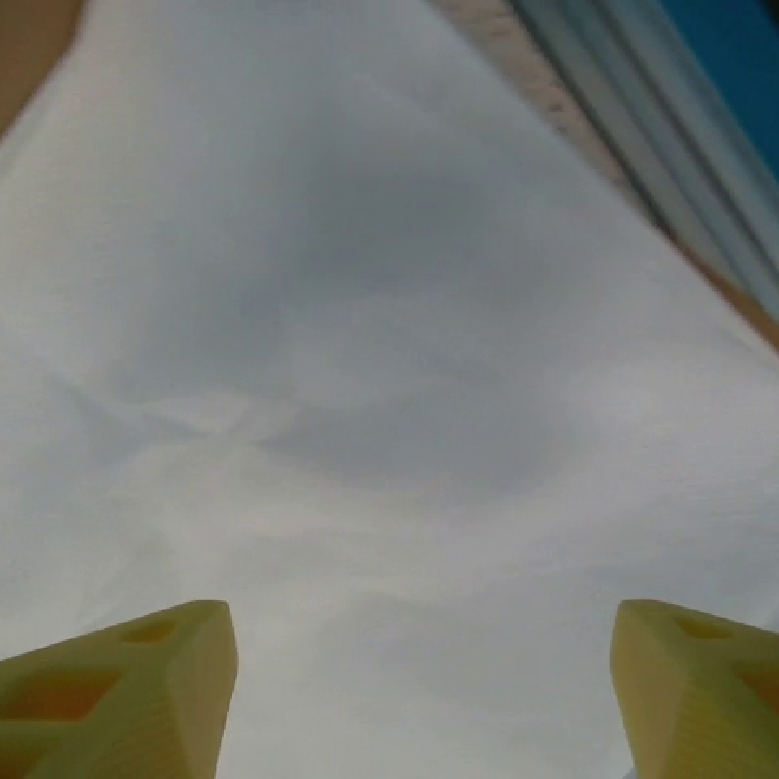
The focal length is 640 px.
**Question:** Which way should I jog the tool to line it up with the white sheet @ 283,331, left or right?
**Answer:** left

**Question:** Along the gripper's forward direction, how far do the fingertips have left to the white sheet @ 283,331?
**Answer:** approximately 7.1 centimeters

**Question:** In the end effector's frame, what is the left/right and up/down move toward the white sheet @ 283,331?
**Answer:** 3.2 centimeters to the left / 2.0 centimeters up

